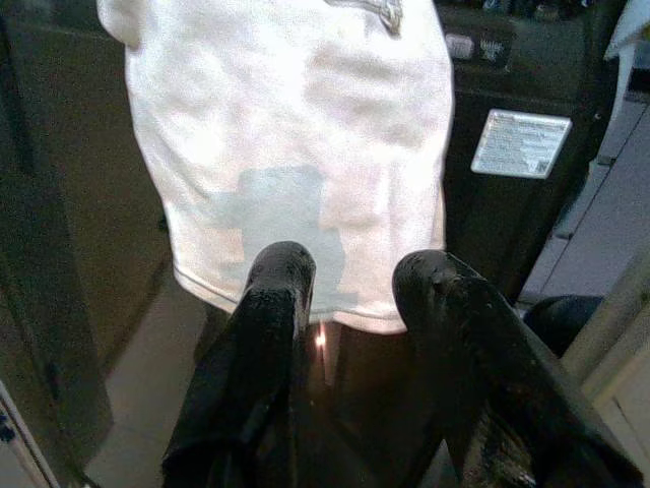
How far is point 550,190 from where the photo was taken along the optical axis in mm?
315

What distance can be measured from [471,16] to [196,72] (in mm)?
170

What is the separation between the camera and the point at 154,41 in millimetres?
228

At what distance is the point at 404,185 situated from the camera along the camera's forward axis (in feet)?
0.801

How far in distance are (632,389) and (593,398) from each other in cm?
4.3

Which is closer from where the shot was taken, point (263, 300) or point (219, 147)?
point (263, 300)

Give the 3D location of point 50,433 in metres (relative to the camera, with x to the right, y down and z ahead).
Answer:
(-0.403, 0.285, 0.596)

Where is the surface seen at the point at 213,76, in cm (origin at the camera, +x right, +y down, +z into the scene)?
(-6.2, -9.0, 22.7)

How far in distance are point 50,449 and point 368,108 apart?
705 mm

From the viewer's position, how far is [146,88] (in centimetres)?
24.2

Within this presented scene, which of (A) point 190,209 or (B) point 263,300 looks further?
(A) point 190,209

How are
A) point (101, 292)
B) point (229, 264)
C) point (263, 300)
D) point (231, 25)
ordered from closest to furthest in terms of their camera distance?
point (263, 300), point (231, 25), point (229, 264), point (101, 292)

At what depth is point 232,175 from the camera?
0.831 ft

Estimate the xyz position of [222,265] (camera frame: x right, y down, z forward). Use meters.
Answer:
(-0.075, 0.020, 0.297)

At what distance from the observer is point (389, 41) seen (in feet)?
0.699

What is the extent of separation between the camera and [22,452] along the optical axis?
0.593 m

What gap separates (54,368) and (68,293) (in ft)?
0.481

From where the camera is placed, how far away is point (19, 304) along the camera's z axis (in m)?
0.473

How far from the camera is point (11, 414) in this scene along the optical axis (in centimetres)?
55.0

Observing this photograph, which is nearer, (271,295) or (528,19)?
(271,295)

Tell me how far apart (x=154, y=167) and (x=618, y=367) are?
0.408m

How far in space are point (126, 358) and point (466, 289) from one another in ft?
1.622

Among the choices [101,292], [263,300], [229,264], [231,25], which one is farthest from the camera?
[101,292]
